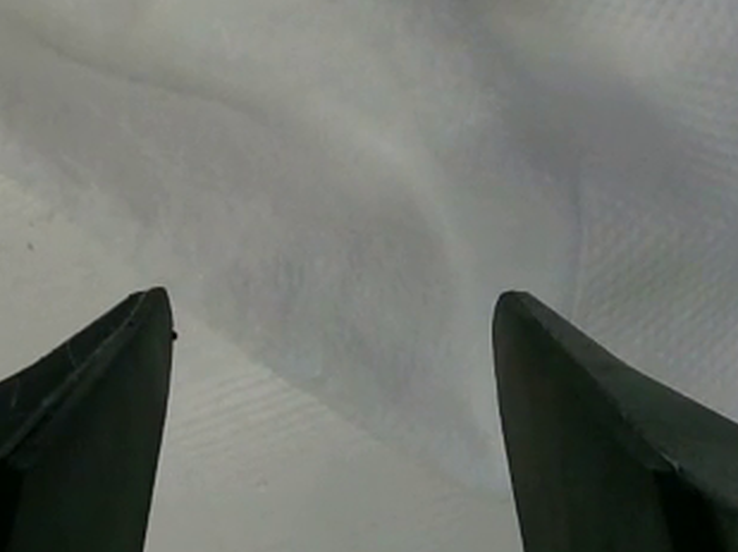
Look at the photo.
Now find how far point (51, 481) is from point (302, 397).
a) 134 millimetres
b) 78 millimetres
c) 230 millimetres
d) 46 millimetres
c

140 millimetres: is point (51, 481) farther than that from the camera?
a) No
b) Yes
a

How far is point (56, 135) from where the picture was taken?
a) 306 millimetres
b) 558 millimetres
a

